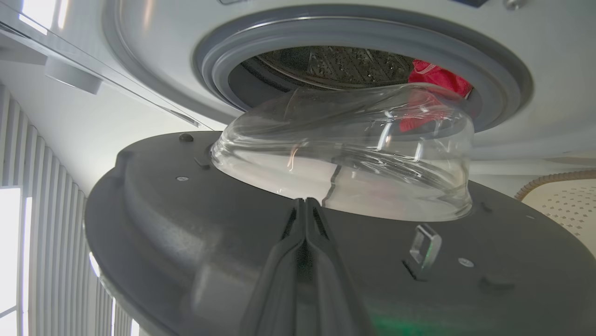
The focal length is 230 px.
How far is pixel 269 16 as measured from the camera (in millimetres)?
123

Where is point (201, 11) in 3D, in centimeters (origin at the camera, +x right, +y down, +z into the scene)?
(-5.4, -8.9, 12.6)

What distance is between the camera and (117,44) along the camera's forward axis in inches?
6.21

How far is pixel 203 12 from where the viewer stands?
128 millimetres

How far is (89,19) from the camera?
0.126m

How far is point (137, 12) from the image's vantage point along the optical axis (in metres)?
0.128

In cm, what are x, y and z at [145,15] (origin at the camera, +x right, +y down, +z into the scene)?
(-9.0, -9.1, 13.1)

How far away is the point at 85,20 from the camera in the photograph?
0.127 metres

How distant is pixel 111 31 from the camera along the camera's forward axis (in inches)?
5.59

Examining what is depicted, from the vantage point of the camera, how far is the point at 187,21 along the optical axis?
13.8 centimetres

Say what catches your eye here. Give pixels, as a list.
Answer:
- clear glass bowl (354, 154)
